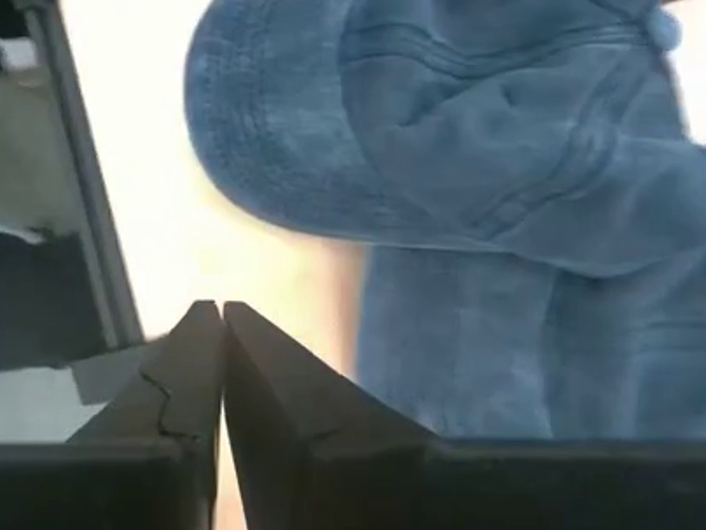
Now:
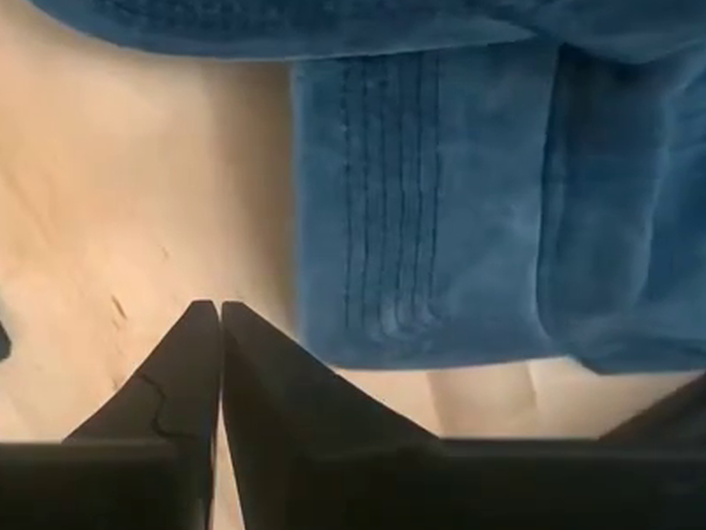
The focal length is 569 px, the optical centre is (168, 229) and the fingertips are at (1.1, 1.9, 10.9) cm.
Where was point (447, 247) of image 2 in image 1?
[466, 377]
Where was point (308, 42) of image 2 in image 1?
[371, 241]
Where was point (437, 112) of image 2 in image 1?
[457, 287]
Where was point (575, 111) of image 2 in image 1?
[561, 303]
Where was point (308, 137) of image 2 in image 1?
[369, 287]
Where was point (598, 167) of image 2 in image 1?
[577, 343]
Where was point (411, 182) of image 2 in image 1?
[438, 329]
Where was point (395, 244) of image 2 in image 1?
[425, 366]
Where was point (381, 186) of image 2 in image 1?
[417, 328]
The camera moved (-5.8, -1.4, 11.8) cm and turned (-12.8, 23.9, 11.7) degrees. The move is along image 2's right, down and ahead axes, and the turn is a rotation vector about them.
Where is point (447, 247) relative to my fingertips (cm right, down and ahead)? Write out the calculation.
Same point in image 1: (466, 377)
Lens distortion: small
With the camera's turn undone = (466, 377) rotated by (12.8, -23.9, -11.7) degrees = (210, 205)
Parallax in x = 210 - 447 = -237 px
Pixels from centre = 210 - 168 = 42 px
Depth = (focal length × move right - pixels from centre × move ahead) / parallax = (569 × (-5.8) - 42 × 11.8) / (-237) = (-3300.2 - 495.6) / (-237) = -3795.8 / (-237) = 16.0 cm
Right of the camera = (x - centre x) × depth / focal length = (447 - 168) × 16.0 / 569 = 7.8 cm
Down from the camera = (y - centre y) × depth / focal length = (247 - 229) × 16.0 / 569 = 0.5 cm
From the fingertips = (right, down, depth) - fingertips = (7.8, 0.5, 16.0) - (1.1, 1.9, 10.9) = (6.7, -1.4, 5.1) cm
Would closing now pinch that exact spot? no
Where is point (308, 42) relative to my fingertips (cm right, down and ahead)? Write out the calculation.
Same point in image 1: (371, 241)
Lens distortion: small
With the camera's turn undone = (371, 241) rotated by (12.8, -23.9, -11.7) degrees = (113, 98)
Parallax in x = 113 - 308 = -195 px
Pixels from centre = 113 - 168 = -55 px
Depth = (focal length × move right - pixels from centre × move ahead) / parallax = (569 × (-5.8) - (-55) × 11.8) / (-195) = (-3300.2 - (-649)) / (-195) = -2651.2 / (-195) = 13.6 cm
Right of the camera = (x - centre x) × depth / focal length = (308 - 168) × 13.6 / 569 = 3.3 cm
Down from the camera = (y - centre y) × depth / focal length = (42 - 229) × 13.6 / 569 = -4.5 cm
From the fingertips = (right, down, depth) - fingertips = (3.3, -4.5, 13.6) - (1.1, 1.9, 10.9) = (2.2, -6.4, 2.7) cm
Would closing now pinch that exact spot? no
